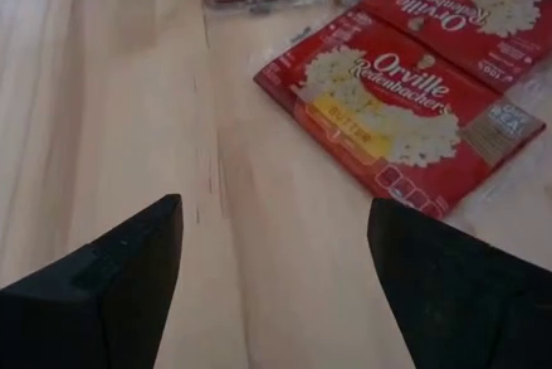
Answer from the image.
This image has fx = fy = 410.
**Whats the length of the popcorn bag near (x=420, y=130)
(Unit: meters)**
0.16 m.

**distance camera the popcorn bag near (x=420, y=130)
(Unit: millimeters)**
Looks like 251 mm.

